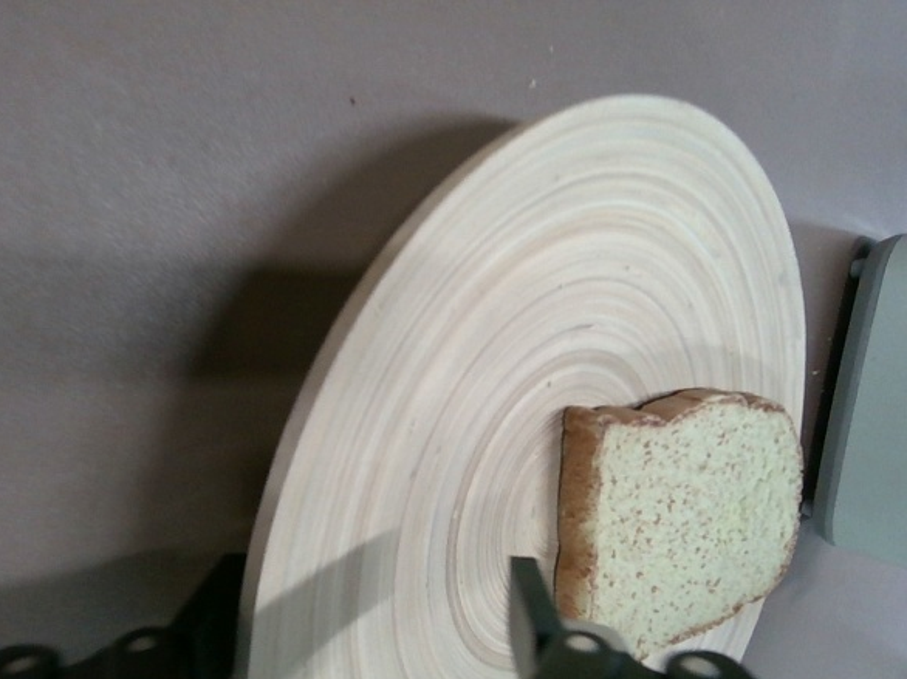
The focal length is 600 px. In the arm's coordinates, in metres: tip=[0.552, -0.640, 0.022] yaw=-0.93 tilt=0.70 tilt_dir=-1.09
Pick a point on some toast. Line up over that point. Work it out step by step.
Toast: at (683, 518)
Going straight down, the gripper lands at: (376, 602)
Error right in the picture ~ 0.150 m
Error up in the picture ~ -0.016 m, ignoring height (the point only appears above the landing spot because of the viewpoint)
Picture right, in the arm's axes = (cos(yaw), sin(yaw)) = (cos(-0.93), sin(-0.93)) = (0.598, -0.802)
Picture up, in the arm's axes = (-sin(yaw), cos(yaw)) = (0.802, 0.598)
Move = error right * picture right + error up * picture up = 0.150 * (0.598, -0.802) + (-0.016) * (0.802, 0.598) = (0.077, -0.130) m
New position = tip + move = (0.552, -0.640) + (0.077, -0.130) = (0.629, -0.770) m
Length of the move = sqrt(0.077**2 + (-0.130)**2) = 0.151 m
Lined up before the move (within 0.02 m)? 0.151 >= 0.02, so no
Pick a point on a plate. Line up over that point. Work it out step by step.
Plate: at (536, 342)
Going straight down, the gripper lands at: (376, 602)
Error right in the picture ~ 0.070 m
Error up in the picture ~ 0.065 m
Picture right, in the arm's axes = (cos(yaw), sin(yaw)) = (cos(-0.93), sin(-0.93)) = (0.598, -0.802)
Picture up, in the arm's axes = (-sin(yaw), cos(yaw)) = (0.802, 0.598)
Move = error right * picture right + error up * picture up = 0.070 * (0.598, -0.802) + 0.065 * (0.802, 0.598) = (0.094, -0.017) m
New position = tip + move = (0.552, -0.640) + (0.094, -0.017) = (0.646, -0.657) m
Length of the move = sqrt(0.094**2 + (-0.017)**2) = 0.096 m
Lined up before the move (within 0.02 m)? 0.096 >= 0.02, so no
